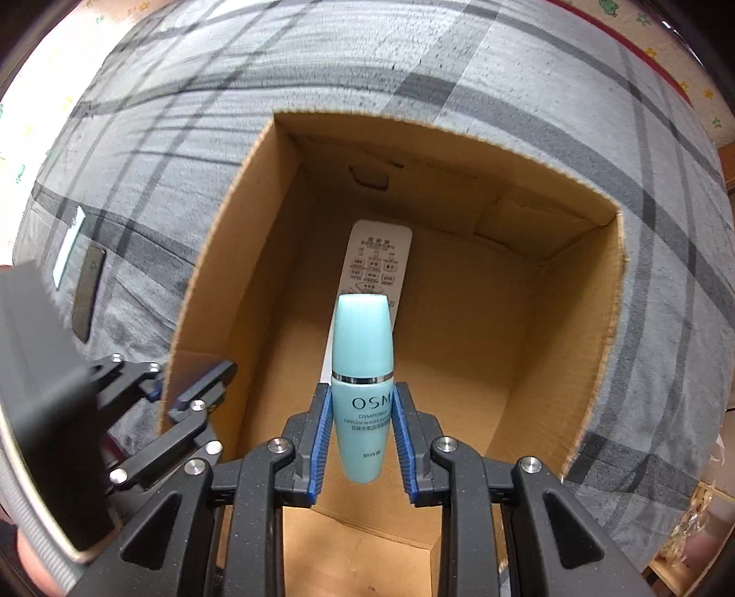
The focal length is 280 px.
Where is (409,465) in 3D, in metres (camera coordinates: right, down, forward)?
(0.014, 0.043, 0.073)

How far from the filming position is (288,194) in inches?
6.90

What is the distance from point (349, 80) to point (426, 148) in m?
0.23

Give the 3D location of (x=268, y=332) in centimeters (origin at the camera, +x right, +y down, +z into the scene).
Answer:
(-8.1, 1.3, 23.6)

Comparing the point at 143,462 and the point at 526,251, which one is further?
the point at 526,251

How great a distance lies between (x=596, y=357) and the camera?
0.10m

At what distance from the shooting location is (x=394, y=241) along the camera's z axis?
0.675ft

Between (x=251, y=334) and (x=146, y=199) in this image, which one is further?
(x=146, y=199)

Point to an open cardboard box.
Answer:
(579, 322)

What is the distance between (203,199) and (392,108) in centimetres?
23.2

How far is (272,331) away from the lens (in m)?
0.24

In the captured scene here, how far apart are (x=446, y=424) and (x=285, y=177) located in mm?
219

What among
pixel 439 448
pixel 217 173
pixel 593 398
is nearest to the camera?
pixel 439 448

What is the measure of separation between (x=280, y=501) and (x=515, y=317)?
0.21 meters

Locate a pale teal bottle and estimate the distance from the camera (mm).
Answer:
(363, 386), 103 mm

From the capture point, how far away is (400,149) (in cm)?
14.2

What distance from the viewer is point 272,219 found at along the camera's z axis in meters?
0.17

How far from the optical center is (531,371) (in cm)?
17.7

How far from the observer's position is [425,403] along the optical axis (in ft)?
0.70
